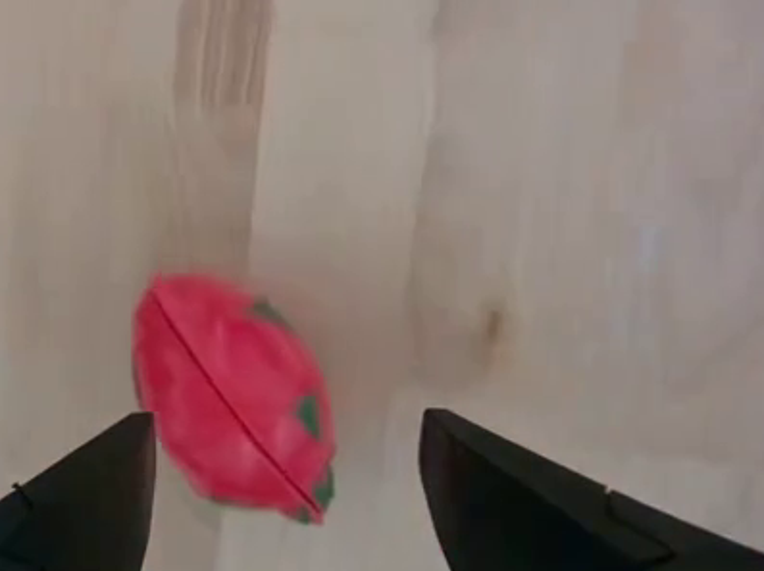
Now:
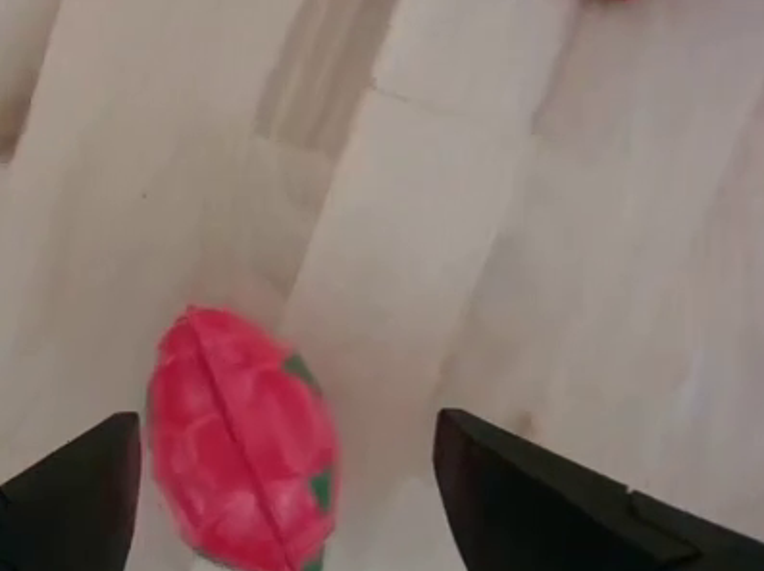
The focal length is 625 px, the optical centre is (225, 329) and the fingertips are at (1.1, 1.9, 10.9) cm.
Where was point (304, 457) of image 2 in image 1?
[287, 393]
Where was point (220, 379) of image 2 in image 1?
[192, 341]
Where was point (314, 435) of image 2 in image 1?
[293, 370]
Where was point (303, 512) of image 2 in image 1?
[299, 443]
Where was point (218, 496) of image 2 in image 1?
[215, 445]
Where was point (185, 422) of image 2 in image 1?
[170, 384]
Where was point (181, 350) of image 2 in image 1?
[154, 323]
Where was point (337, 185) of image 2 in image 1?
[265, 132]
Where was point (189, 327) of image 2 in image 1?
[156, 301]
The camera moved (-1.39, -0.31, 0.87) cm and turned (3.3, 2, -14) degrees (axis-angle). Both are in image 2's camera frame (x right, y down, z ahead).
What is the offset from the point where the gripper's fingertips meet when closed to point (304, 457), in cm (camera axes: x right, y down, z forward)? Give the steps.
Match in image 1: (287, 393)
Lens distortion: small
Without the rotation = (287, 393) rotated by (-3.3, -2, 14) degrees = (244, 440)
Disparity in x = 244 - 304 = -60 px
Pixels from centre = 244 - 225 = 19 px
Depth = (focal length · move right - pixels from centre · move ahead) / disparity = (625 · (-1.39) - 19 · 0.87) / (-60) = (-868.75 - 16.53) / (-60) = -885.28 / (-60) = 14.8 cm
Right of the camera = (x - centre x) · depth / focal length = (304 - 225) · 14.8 / 625 = 1.9 cm
Down from the camera = (y - centre y) · depth / focal length = (457 - 329) · 14.8 / 625 = 3.0 cm
From the fingertips = (right, down, depth) - fingertips = (1.9, 3.0, 14.8) - (1.1, 1.9, 10.9) = (0.8, 1.1, 3.9) cm
Between the fingers? no
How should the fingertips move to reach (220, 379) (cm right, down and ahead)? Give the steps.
Match in image 1: (192, 341)
Lens distortion: small
Without the rotation = (192, 341) rotated by (-3.3, -2, 14) degrees = (164, 366)
Disparity in x = 164 - 220 = -56 px
Pixels from centre = 164 - 225 = -61 px
Depth = (focal length · move right - pixels from centre · move ahead) / disparity = (625 · (-1.39) - (-61) · 0.87) / (-56) = (-868.75 - (-53.07)) / (-56) = -815.68 / (-56) = 14.6 cm
Right of the camera = (x - centre x) · depth / focal length = (220 - 225) · 14.6 / 625 = -0.1 cm
Down from the camera = (y - centre y) · depth / focal length = (379 - 329) · 14.6 / 625 = 1.2 cm
From the fingertips = (right, down, depth) - fingertips = (-0.1, 1.2, 14.6) - (1.1, 1.9, 10.9) = (-1.2, -0.7, 3.7) cm
Between the fingers? no
